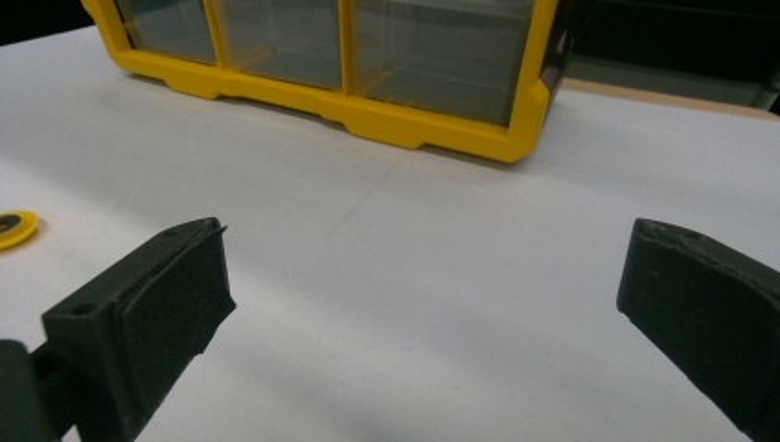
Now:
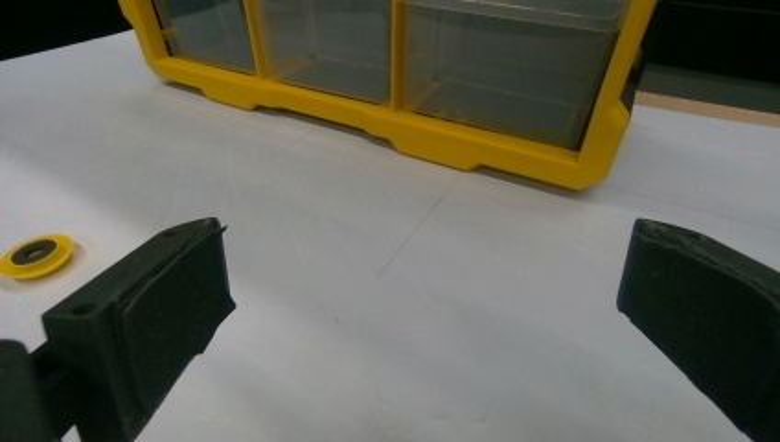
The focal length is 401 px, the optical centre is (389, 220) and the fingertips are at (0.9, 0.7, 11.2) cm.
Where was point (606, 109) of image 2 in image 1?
[526, 88]
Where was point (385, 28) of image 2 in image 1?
[334, 20]
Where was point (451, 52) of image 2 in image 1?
[402, 44]
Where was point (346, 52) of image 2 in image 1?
[301, 42]
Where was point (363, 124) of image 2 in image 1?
[318, 109]
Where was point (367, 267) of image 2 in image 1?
[315, 233]
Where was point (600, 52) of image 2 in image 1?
[518, 38]
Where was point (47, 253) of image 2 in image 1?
[11, 226]
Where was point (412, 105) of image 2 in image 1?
[364, 91]
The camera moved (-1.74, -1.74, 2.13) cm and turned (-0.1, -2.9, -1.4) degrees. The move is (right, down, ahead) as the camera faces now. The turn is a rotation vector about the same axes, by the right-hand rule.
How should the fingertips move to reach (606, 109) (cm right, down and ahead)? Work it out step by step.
In image 1: (526, 88)
Lens distortion: small
With the camera's turn undone = (526, 88) rotated by (0.1, 2.9, 1.4) degrees = (552, 88)
Parallax in x = 552 - 606 = -54 px
Pixels from centre = 552 - 389 = 163 px
Depth = (focal length * move right - pixels from centre * move ahead) / parallax = (401 * (-1.74) - 163 * 2.13) / (-54) = (-697.74 - 347.19) / (-54) = -1044.93 / (-54) = 19.4 cm
Right of the camera = (x - centre x) * depth / focal length = (606 - 389) * 19.4 / 401 = 10.5 cm
Down from the camera = (y - centre y) * depth / focal length = (109 - 220) * 19.4 / 401 = -5.4 cm
From the fingertips = (right, down, depth) - fingertips = (10.5, -5.4, 19.4) - (0.9, 0.7, 11.2) = (9.6, -6.1, 8.2) cm
If I closed now, would that point be between the fingertips? no
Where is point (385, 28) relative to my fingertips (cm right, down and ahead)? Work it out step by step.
In image 1: (334, 20)
Lens distortion: small
With the camera's turn undone = (334, 20) rotated by (0.1, 2.9, 1.4) degrees = (359, 19)
Parallax in x = 359 - 385 = -26 px
Pixels from centre = 359 - 389 = -30 px
Depth = (focal length * move right - pixels from centre * move ahead) / parallax = (401 * (-1.74) - (-30) * 2.13) / (-26) = (-697.74 - (-63.9)) / (-26) = -633.84 / (-26) = 24.4 cm
Right of the camera = (x - centre x) * depth / focal length = (385 - 389) * 24.4 / 401 = -0.2 cm
Down from the camera = (y - centre y) * depth / focal length = (28 - 220) * 24.4 / 401 = -11.7 cm
From the fingertips = (right, down, depth) - fingertips = (-0.2, -11.7, 24.4) - (0.9, 0.7, 11.2) = (-1.1, -12.4, 13.2) cm
If I closed now, would that point be between the fingertips? no
